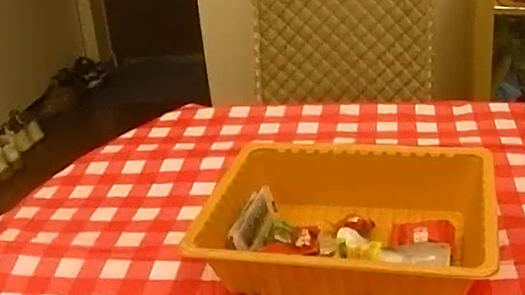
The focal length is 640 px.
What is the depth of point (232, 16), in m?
1.691
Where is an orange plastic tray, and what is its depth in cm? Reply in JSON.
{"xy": [317, 185], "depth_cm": 70.7}
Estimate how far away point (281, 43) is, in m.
1.463
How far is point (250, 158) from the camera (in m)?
0.696
